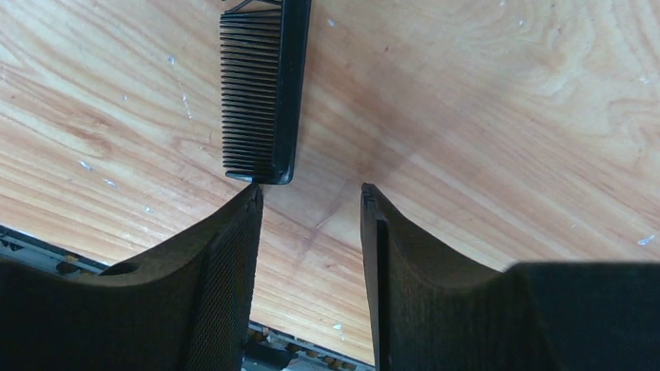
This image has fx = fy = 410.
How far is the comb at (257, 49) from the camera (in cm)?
12.2
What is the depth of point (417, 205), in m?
0.161
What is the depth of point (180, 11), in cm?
11.4
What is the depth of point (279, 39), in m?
0.117
